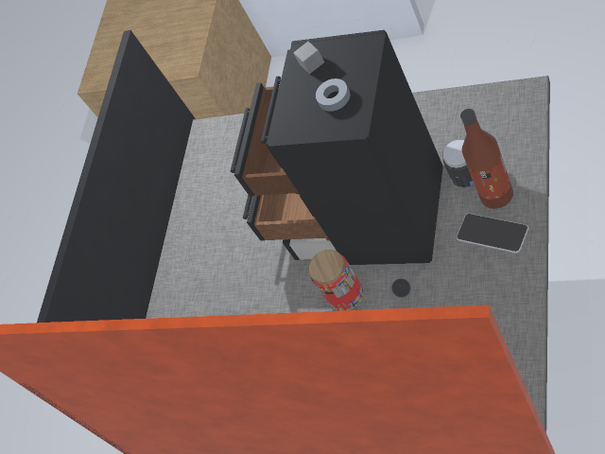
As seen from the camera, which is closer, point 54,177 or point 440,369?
point 440,369

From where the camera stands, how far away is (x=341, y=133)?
1.83 metres

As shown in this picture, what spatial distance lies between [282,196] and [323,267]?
268mm

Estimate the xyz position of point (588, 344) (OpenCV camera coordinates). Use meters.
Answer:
(0.863, 0.355, 2.931)

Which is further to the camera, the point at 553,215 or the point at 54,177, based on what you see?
the point at 54,177

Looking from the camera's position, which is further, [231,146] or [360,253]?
[231,146]

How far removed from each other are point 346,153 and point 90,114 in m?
2.67

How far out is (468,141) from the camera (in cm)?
202.2

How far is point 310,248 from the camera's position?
223.8 centimetres

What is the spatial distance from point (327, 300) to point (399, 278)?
0.17m

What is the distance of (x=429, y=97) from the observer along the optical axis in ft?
7.94

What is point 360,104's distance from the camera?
184.8cm

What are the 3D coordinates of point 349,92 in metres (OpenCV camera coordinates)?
(0.090, -0.259, 1.868)

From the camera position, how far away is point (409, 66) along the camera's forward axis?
12.362 feet

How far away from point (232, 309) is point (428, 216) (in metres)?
0.52

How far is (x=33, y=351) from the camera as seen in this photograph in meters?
1.78

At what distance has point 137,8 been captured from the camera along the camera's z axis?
3747 mm
